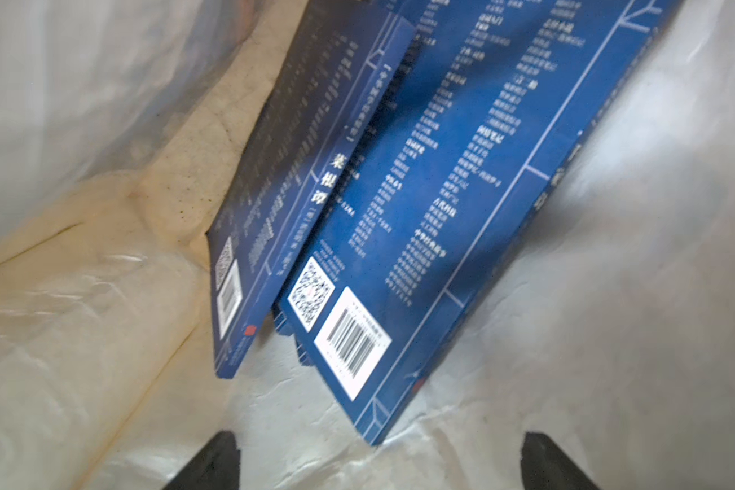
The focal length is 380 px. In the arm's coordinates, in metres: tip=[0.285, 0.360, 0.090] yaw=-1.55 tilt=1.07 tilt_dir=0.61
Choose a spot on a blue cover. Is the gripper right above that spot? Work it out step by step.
Blue cover: at (538, 18)
Where the gripper would land: (507, 439)
Offset right in the image ≈ 0.039 m
Offset up in the image ≈ 0.143 m
Image right, in the arm's axes = (cos(yaw), sin(yaw)) = (cos(-1.55), sin(-1.55)) = (0.021, -1.000)
Image up, in the arm's axes = (-sin(yaw), cos(yaw)) = (1.000, 0.021)
Move = offset right · image right + offset up · image up = 0.039 · (0.021, -1.000) + 0.143 · (1.000, 0.021) = (0.144, -0.036) m
Target = tip + move = (0.285, 0.360) + (0.144, -0.036) = (0.429, 0.324) m
Distance to move = √(0.144² + (-0.036)²) = 0.148 m
Lined up (within 0.02 m)? 0.148 ≥ 0.02, so no
